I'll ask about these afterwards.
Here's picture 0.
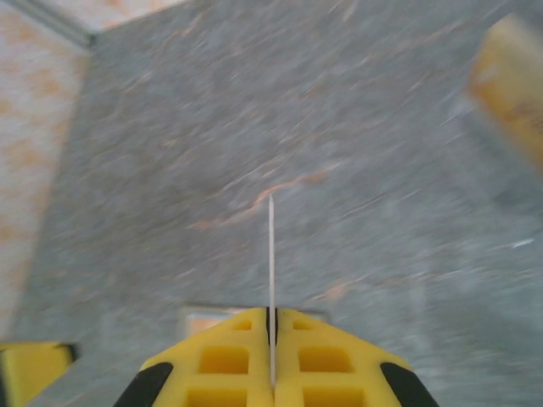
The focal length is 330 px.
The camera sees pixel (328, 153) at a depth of 29.4 cm.
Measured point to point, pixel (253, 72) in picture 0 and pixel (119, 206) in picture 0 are 25.3 cm apart.
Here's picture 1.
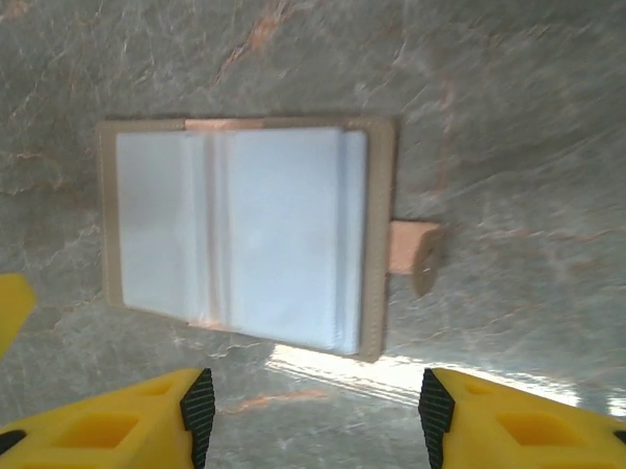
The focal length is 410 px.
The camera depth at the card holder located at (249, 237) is 18.6 cm.
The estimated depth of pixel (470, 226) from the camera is 15.6 cm.
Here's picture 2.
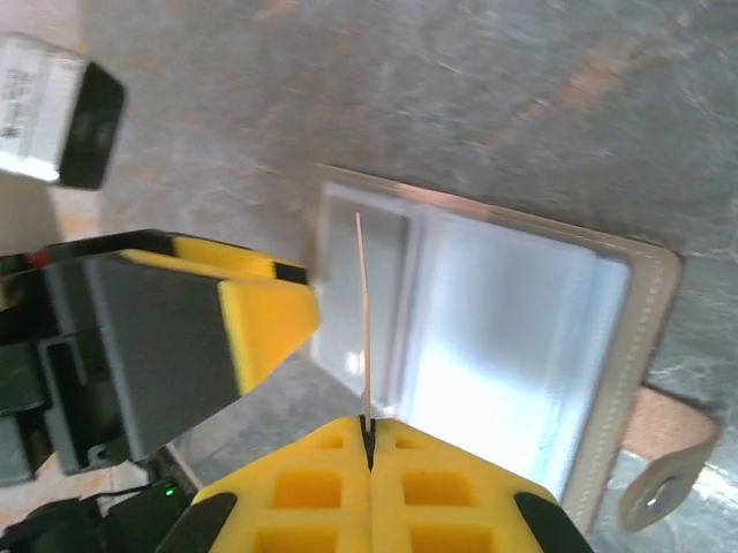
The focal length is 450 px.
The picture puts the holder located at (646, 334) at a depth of 12.8 cm.
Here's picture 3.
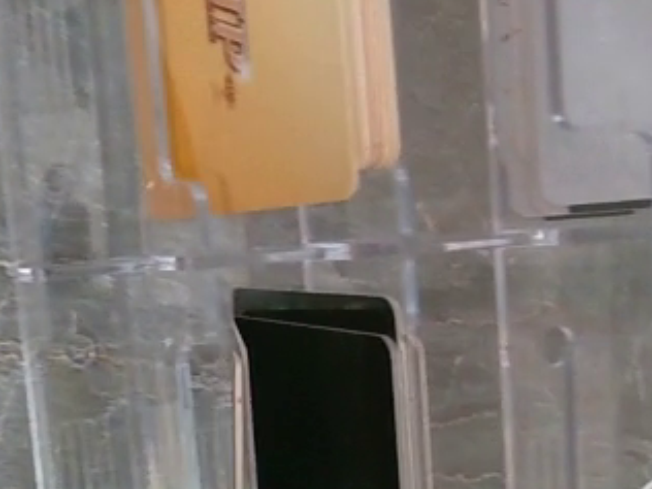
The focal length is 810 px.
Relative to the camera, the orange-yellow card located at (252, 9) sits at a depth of 13.0 cm.
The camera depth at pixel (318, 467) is 12.8 cm.
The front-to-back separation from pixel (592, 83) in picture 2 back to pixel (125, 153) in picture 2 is 30.7 cm.
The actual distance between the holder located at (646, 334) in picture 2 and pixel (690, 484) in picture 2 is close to 4.3 cm.
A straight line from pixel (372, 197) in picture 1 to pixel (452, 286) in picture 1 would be 4.8 cm long.
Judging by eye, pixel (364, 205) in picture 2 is 19.3 cm from the camera.
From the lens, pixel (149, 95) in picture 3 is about 15.5 cm away.
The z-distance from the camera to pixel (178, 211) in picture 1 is 19.9 cm.
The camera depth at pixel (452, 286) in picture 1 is 16.2 cm.
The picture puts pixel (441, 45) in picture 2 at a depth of 16.2 cm.
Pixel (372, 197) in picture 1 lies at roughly 16.8 cm from the camera.
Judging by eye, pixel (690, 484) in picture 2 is 12.6 cm from the camera.
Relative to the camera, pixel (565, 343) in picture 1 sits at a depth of 14.9 cm.
